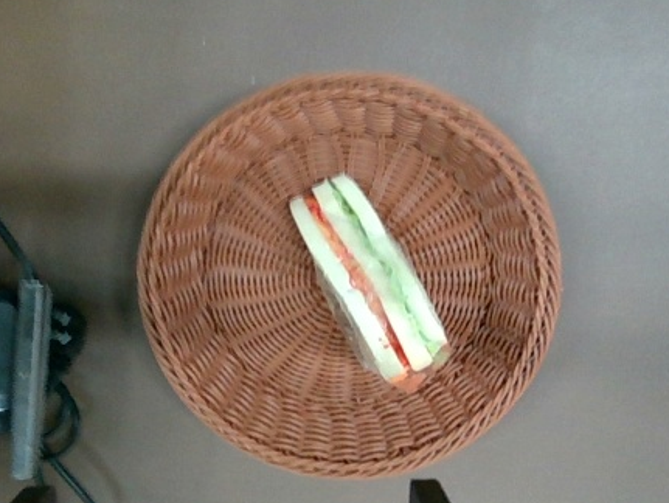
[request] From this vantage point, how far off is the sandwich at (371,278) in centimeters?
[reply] around 37.5 cm
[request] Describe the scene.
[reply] A round brown woven basket sits on a plain grey surface, seen from above. Inside it lies a sandwich in clear wrapping, with red and green layers between pale slices. At the left edge there is a grey bar-shaped object with black cables.
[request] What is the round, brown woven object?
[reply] It is a wicker-style basket.
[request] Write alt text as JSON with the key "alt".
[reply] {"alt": "A wrapped sandwich in a round brown woven basket on a grey surface, seen from above"}
